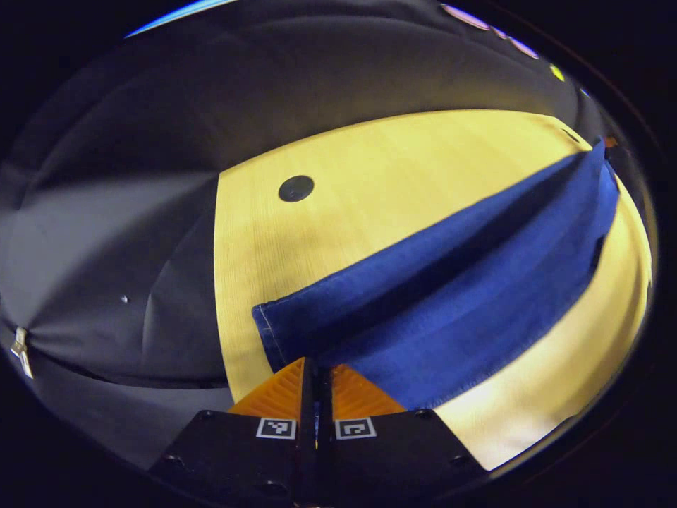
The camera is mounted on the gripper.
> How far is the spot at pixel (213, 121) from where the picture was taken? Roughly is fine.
25 centimetres
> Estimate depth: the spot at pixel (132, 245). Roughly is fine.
30 centimetres
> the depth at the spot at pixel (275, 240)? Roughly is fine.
30 centimetres
